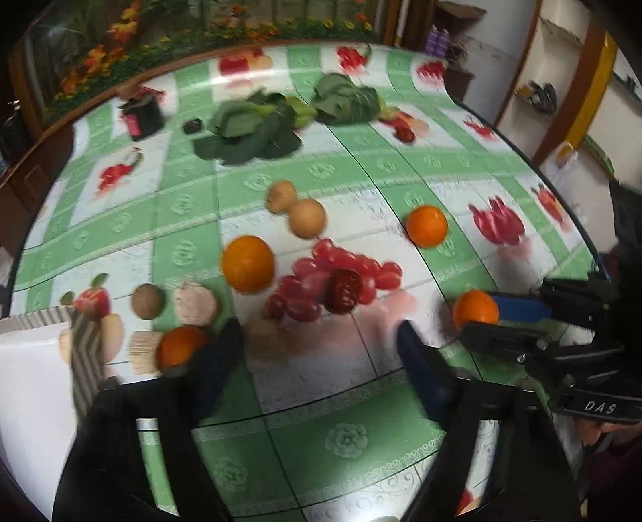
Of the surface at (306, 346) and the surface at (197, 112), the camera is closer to the surface at (306, 346).
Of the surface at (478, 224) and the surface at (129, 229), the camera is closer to the surface at (129, 229).
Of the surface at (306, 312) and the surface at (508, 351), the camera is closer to the surface at (508, 351).
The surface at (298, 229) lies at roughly 0.161 m from the camera.
